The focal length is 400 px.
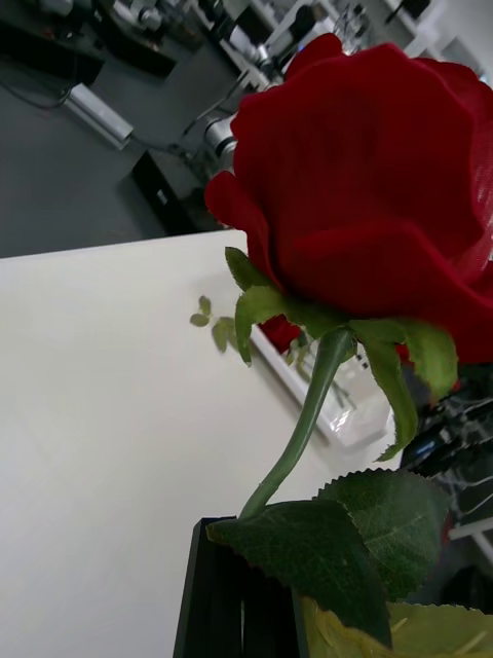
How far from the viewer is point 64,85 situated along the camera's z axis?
2337mm

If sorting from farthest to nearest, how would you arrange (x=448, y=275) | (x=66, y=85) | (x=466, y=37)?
(x=466, y=37) > (x=66, y=85) > (x=448, y=275)

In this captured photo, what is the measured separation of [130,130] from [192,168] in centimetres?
42.1

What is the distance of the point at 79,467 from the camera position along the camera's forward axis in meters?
0.445

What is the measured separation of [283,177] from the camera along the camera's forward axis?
0.094 meters

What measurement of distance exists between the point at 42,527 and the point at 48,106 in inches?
94.11

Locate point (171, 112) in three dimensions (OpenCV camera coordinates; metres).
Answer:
(-0.591, -1.750, 3.228)

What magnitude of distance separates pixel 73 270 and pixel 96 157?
1882mm

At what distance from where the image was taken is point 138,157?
98.48 inches

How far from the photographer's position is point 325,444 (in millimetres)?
808

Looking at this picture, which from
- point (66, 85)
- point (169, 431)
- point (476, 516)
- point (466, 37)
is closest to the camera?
point (169, 431)

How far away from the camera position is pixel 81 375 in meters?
0.510

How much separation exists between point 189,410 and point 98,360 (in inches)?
6.08

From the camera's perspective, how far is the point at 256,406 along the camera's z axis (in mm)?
722

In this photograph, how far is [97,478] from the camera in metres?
0.451

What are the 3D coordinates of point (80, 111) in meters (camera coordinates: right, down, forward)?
(-0.929, -1.237, 2.265)

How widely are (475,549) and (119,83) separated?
4046mm

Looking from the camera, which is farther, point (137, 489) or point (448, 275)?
point (137, 489)

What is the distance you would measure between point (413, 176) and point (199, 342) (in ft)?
2.104

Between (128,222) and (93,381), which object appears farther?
(128,222)

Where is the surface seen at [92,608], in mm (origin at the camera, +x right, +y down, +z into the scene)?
(-144, 266, 379)

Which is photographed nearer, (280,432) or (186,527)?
(186,527)

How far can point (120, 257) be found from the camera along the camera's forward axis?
0.688 m
